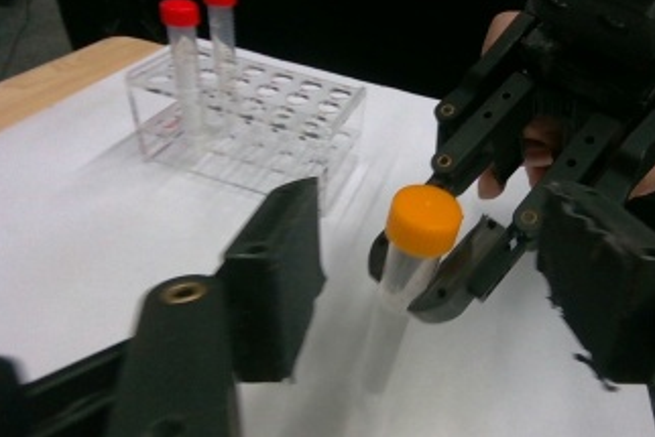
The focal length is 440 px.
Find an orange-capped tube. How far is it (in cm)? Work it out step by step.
Position in the image: (422, 222)
Edge pixels: (387, 240), (444, 254)
Size in pixels = √((444 - 387)² + (254 - 240)²) = 59 px
True size ≈ 1.7 cm
Depth = focal length × true size / size in pixels = 440 × 1.7 / 59 = 12.7 cm
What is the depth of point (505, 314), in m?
0.288
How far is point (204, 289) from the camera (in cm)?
6.9
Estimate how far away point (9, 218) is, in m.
0.284
